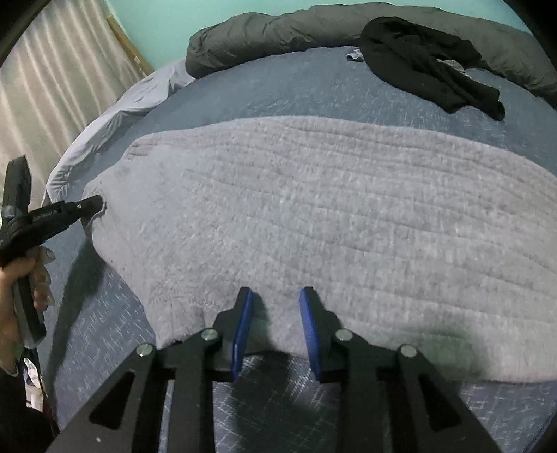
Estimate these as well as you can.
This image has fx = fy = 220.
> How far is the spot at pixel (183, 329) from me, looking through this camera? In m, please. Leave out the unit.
0.111
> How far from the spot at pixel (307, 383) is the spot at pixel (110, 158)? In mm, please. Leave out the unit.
737
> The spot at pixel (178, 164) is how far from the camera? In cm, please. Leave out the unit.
21.1
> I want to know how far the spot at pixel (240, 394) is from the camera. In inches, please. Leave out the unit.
3.9
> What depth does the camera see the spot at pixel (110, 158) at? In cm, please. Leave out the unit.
50.0
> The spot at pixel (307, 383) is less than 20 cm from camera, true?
yep
